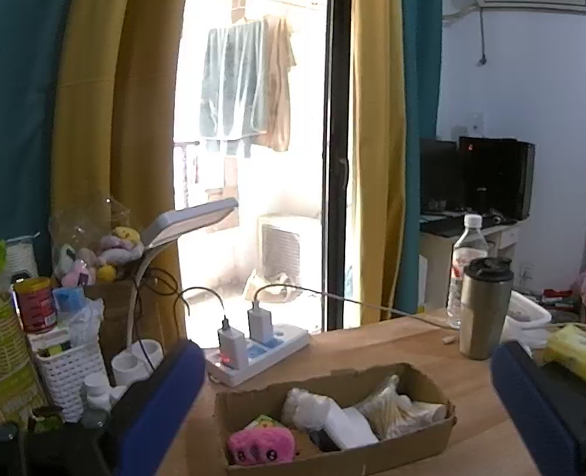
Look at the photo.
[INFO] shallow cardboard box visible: Y
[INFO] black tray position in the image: not found
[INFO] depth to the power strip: 572 mm
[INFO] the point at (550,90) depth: 1658 mm
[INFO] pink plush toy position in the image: (262,447)
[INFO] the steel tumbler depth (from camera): 507 mm
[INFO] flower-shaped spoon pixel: not in view
